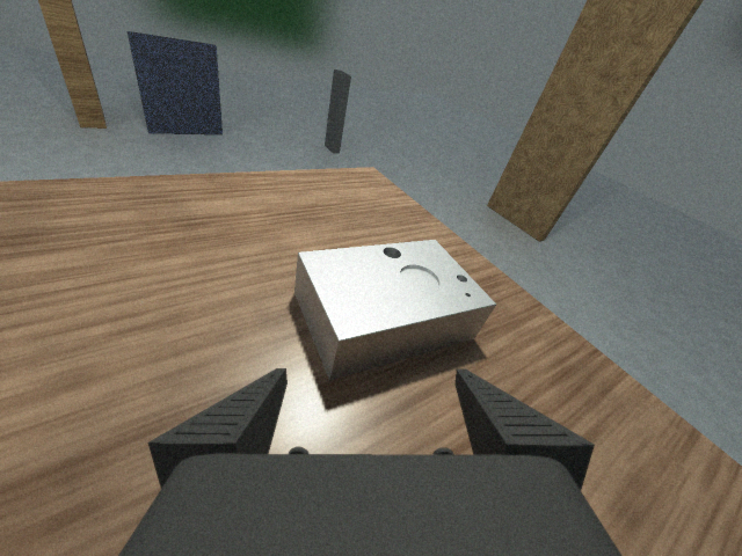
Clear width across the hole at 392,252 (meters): 0.017 m
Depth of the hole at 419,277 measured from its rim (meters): 0.003 m
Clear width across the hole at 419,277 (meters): 0.035 m
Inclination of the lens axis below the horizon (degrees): 39°
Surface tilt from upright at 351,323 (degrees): 90°
